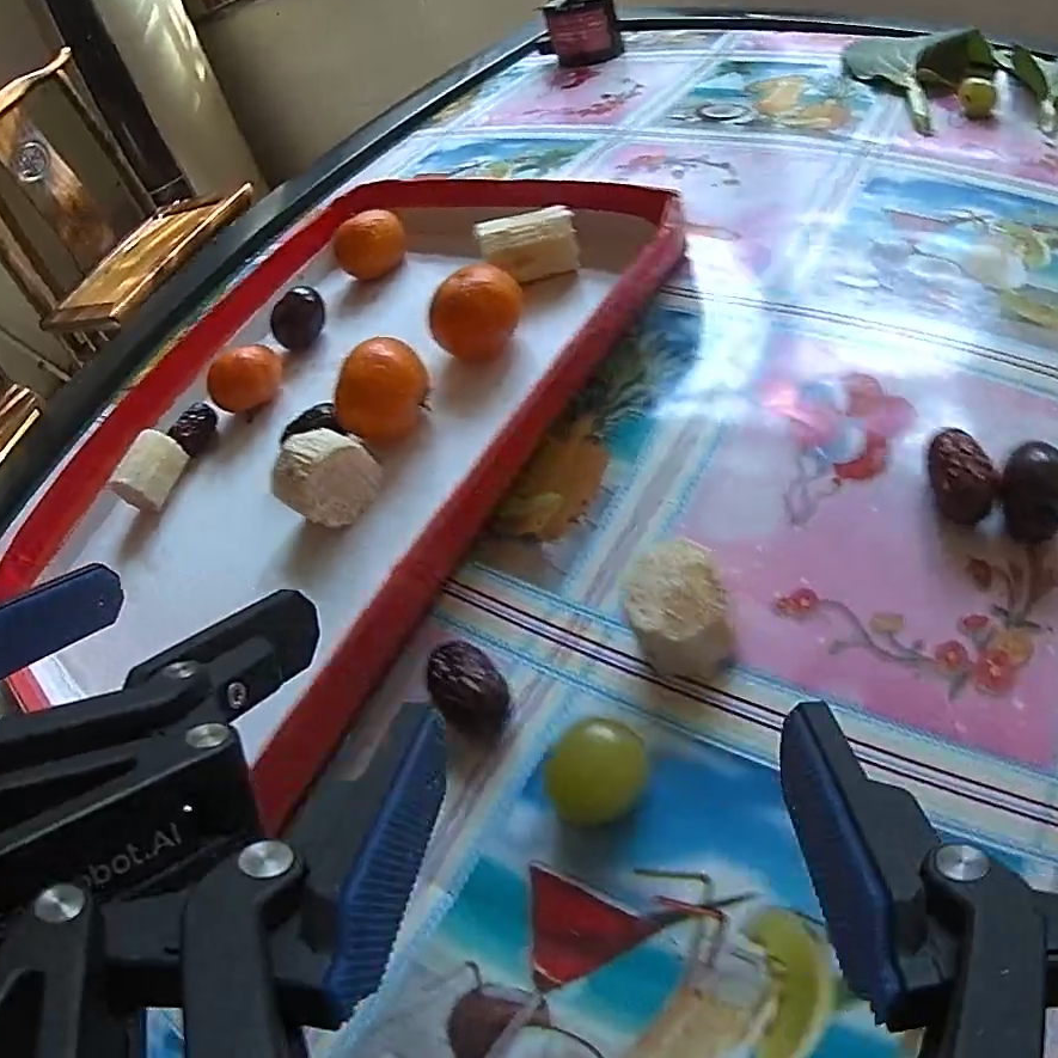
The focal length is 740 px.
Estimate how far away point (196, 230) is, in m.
1.19
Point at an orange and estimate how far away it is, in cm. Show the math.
Pixel: (475, 306)
Opposite edges: (452, 355), (497, 266)
Size in the image = √((497 - 452)² + (355 - 266)²) = 100 px
Actual size ≈ 3.6 cm
Distance = focal length × actual size / size in the image = 740 × 3.6 / 100 = 26.6 cm
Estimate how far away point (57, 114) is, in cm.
108.2
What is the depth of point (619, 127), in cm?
39.8
